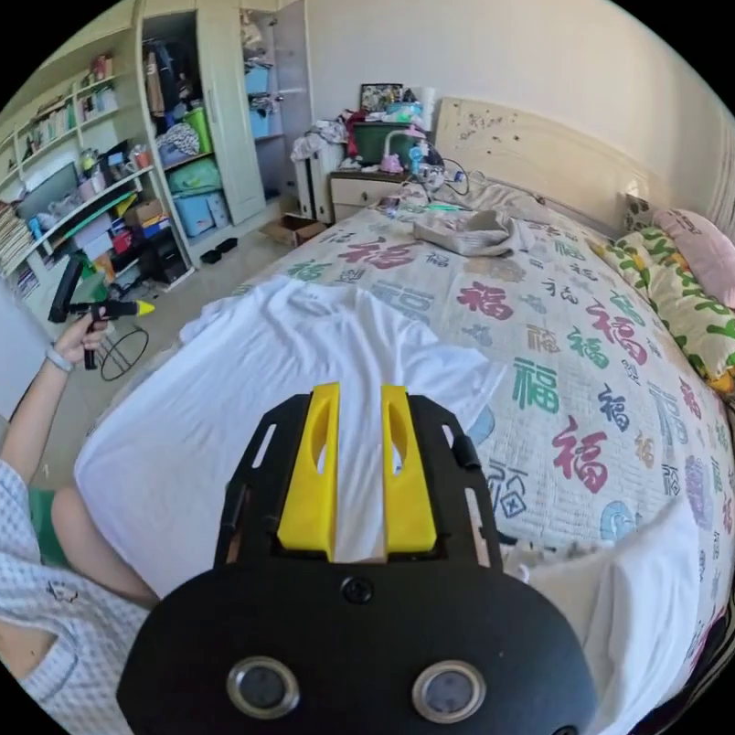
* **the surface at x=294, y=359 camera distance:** 475 millimetres
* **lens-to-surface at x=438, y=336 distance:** 511 millimetres
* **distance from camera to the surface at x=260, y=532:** 55 millimetres
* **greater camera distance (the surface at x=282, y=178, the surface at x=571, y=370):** The surface at x=282, y=178
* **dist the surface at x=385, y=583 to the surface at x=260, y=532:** 35 millimetres
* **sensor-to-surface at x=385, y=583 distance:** 41 millimetres
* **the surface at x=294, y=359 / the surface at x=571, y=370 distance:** 566 millimetres
